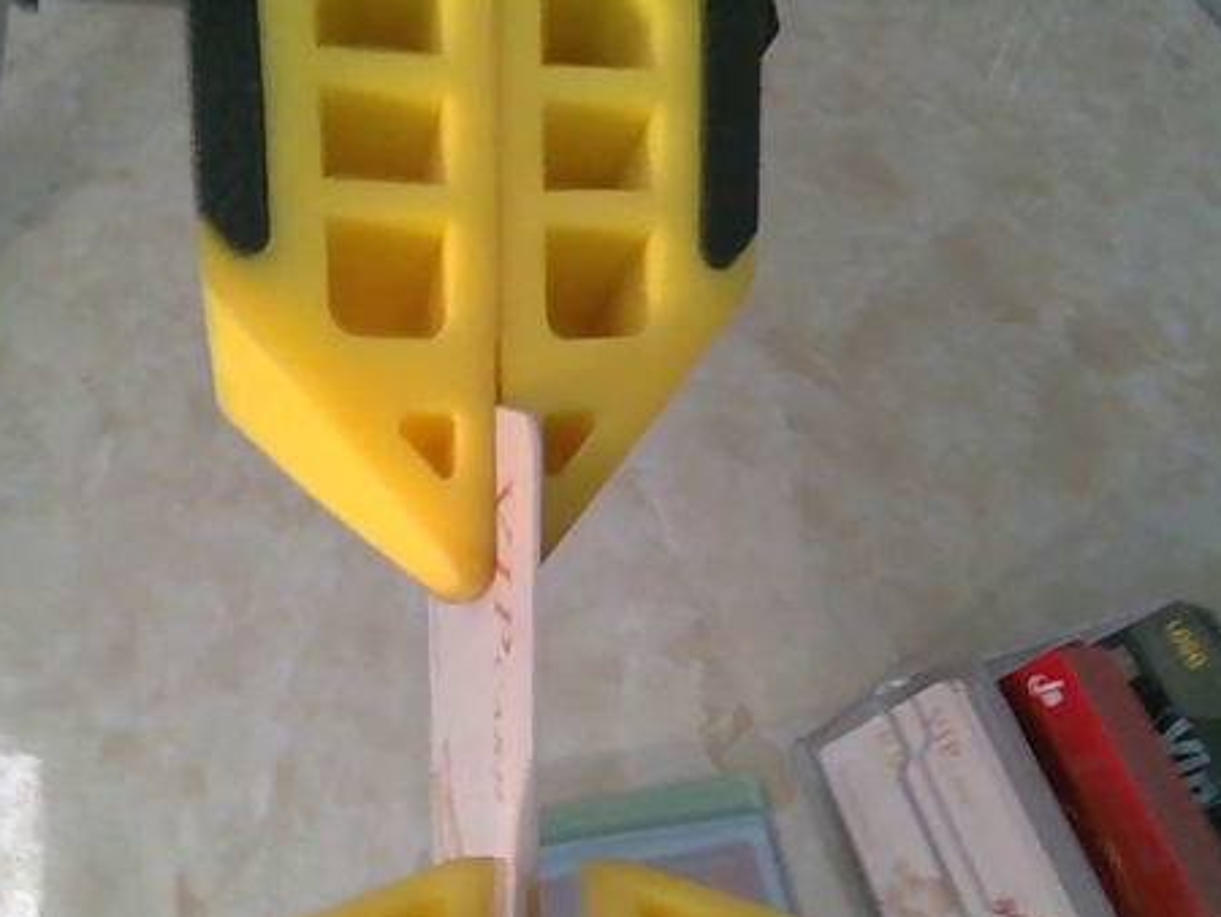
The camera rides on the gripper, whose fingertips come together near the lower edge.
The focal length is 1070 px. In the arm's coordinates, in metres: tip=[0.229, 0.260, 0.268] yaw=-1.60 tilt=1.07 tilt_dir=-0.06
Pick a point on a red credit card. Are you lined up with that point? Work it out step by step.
Red credit card: at (1178, 893)
Where the gripper would land if lowered straight down: below the image
Offset right in the image ≈ 0.189 m
Offset up in the image ≈ 0.057 m
Image right, in the arm's axes = (cos(yaw), sin(yaw)) = (cos(-1.60), sin(-1.60)) = (-0.029, -1.000)
Image up, in the arm's axes = (-sin(yaw), cos(yaw)) = (1.000, -0.029)
Move = offset right · image right + offset up · image up = 0.189 · (-0.029, -1.000) + 0.057 · (1.000, -0.029) = (0.052, -0.191) m
Goal = tip + move = (0.229, 0.260) + (0.052, -0.191) = (0.281, 0.069) m
Distance to move = √(0.052² + (-0.191)²) = 0.198 m
Lined up (within 0.02 m)? 0.198 ≥ 0.02, so no
